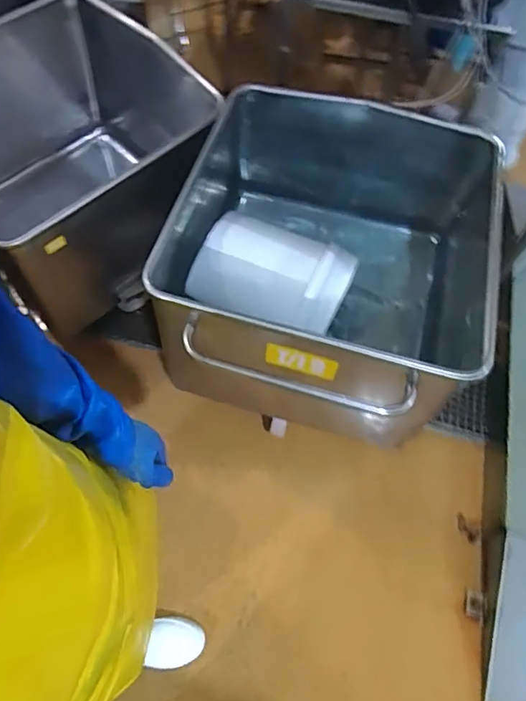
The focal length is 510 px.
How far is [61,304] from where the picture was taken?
1.423 m

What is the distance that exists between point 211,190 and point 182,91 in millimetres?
361

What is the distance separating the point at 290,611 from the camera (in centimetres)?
131.4

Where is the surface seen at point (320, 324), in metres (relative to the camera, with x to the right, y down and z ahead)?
(0.115, -0.056, 1.061)

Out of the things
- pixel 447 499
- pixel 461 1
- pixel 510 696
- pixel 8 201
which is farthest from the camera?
pixel 8 201

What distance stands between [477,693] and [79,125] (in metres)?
1.956

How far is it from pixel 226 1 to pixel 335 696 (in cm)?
277.9

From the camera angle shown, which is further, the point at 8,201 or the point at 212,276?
the point at 8,201

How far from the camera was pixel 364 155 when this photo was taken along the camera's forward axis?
4.374ft

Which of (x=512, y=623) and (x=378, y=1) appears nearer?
(x=378, y=1)

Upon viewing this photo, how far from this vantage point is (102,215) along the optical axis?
1192 millimetres

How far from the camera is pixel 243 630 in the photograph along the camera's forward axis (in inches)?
50.33

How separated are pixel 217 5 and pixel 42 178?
1432 mm

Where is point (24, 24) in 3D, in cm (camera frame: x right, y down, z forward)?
(-64.9, -88.8, 131.5)

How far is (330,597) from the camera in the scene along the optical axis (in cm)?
134.1

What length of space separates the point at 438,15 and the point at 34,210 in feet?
4.288

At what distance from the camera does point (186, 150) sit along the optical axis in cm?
116.4

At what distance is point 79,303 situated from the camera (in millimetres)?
1436

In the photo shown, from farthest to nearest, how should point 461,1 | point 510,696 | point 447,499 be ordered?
point 447,499 → point 510,696 → point 461,1

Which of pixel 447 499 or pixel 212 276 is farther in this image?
pixel 447 499

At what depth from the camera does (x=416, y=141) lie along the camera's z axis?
1.268 m

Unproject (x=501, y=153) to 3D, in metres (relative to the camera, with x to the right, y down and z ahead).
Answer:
(0.532, -0.447, 1.173)

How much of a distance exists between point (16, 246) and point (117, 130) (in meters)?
0.906
